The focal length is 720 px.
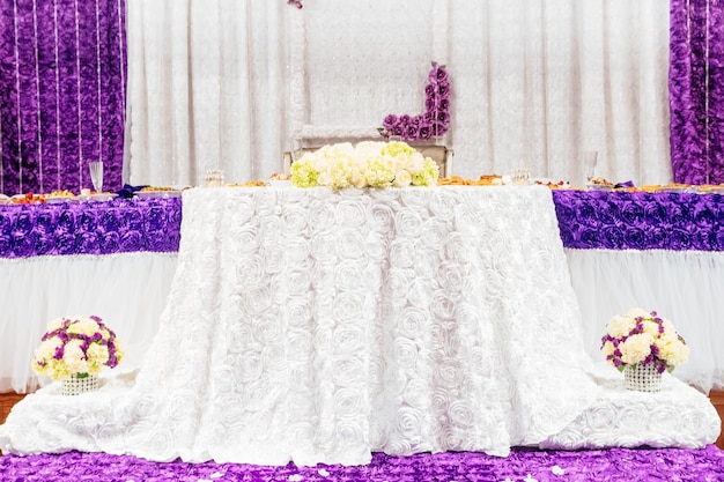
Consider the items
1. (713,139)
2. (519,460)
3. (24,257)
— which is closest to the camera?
(519,460)

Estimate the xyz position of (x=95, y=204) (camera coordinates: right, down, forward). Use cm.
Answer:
(-113, -16, 306)

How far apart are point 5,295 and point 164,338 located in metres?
1.06

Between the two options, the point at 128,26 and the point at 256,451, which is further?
the point at 128,26

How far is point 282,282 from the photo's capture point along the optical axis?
2240 mm

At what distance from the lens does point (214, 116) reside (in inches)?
235

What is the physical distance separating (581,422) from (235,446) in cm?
108

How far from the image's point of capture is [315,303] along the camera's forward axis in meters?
2.23

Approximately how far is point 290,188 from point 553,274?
0.95m

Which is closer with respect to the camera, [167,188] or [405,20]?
[167,188]

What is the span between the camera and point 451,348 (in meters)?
2.25

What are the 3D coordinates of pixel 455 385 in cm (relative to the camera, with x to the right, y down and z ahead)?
(29, 45, 223)

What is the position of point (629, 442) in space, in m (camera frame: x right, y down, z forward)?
(0.84, 0.63, 2.26)

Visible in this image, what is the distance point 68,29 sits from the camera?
5.79 m

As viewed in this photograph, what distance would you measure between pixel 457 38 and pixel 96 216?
390 cm

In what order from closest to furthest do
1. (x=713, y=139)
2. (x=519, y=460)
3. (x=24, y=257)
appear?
(x=519, y=460) < (x=24, y=257) < (x=713, y=139)

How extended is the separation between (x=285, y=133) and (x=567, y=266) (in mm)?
3743

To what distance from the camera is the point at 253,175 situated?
6.04 metres

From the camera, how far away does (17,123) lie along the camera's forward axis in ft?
18.9

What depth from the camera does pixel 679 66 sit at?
5.75 m

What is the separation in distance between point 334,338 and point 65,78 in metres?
4.58

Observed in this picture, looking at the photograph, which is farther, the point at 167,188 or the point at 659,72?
the point at 659,72

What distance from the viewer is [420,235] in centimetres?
224
